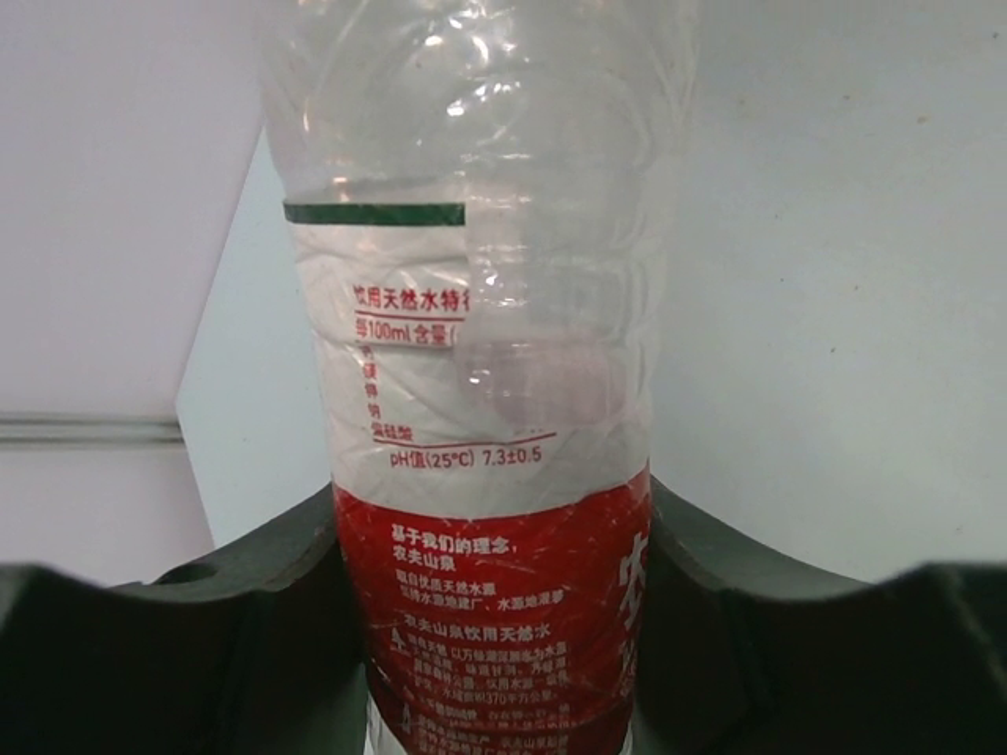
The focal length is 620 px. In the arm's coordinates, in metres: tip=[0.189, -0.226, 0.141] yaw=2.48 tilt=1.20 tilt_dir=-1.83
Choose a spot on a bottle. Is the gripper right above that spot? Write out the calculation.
Bottle: pixel (477, 153)
Spot straight below the gripper: (741, 459)
Gap right in the image ≈ 0.060 m, ignoring height (the point only appears left of the landing spot because of the viewpoint)
Gap up in the image ≈ 0.032 m
Image right, in the arm's axes = (cos(yaw), sin(yaw)) = (cos(2.48), sin(2.48)) = (-0.789, 0.614)
Image up, in the arm's axes = (-sin(yaw), cos(yaw)) = (-0.614, -0.789)
Move = gap right * image right + gap up * image up = 0.060 * (-0.789, 0.614) + 0.032 * (-0.614, -0.789) = (-0.067, 0.012) m
Goal = tip + move = (0.189, -0.226) + (-0.067, 0.012) = (0.122, -0.214) m
Distance to move = sqrt((-0.067)^2 + 0.012^2) = 0.068 m
Lined up (within 0.02 m)? 0.068 >= 0.02, so no
